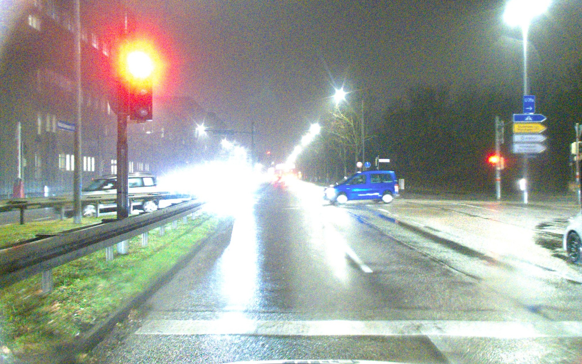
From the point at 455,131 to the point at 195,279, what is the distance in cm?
5027

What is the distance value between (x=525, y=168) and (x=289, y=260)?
4737cm

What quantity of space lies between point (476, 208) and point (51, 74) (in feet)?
168

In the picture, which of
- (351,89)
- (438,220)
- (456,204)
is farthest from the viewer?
(351,89)

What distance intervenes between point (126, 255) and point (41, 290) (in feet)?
8.76

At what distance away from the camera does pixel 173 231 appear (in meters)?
11.5

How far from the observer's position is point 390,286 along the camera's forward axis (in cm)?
724

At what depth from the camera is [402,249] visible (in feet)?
35.1

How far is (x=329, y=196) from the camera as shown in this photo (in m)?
27.4

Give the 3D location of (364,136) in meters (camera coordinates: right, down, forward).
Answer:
(8.13, -4.83, 57.97)

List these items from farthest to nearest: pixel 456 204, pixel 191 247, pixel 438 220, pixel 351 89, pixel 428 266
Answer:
pixel 351 89
pixel 456 204
pixel 438 220
pixel 191 247
pixel 428 266

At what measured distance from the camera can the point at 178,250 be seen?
9.01 meters

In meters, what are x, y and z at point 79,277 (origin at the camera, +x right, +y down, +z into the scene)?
(-2.80, 1.21, 6.34)

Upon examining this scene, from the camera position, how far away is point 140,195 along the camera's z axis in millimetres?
17557

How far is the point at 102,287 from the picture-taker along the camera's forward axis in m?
5.81

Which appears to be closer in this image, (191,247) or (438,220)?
(191,247)

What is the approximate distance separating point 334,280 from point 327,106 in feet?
169

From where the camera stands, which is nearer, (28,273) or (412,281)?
(28,273)

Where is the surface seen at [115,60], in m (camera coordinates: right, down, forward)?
(-3.15, -1.98, 8.57)

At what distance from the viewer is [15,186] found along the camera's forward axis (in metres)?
36.8

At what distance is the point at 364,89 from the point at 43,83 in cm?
3380

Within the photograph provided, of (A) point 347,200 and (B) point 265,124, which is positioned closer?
(A) point 347,200

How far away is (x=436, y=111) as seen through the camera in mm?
69810
